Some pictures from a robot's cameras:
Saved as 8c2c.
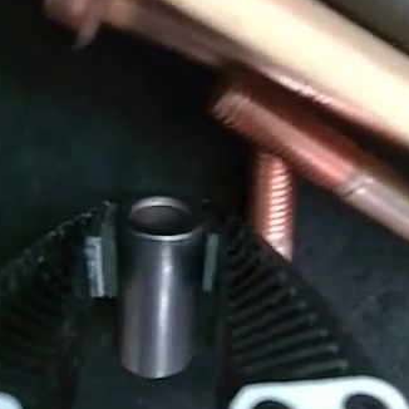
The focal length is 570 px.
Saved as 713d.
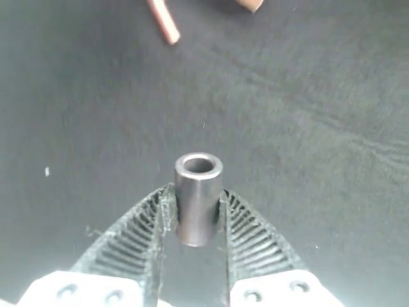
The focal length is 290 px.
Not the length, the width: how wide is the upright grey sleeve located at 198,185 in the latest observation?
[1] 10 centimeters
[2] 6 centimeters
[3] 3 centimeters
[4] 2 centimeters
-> 4
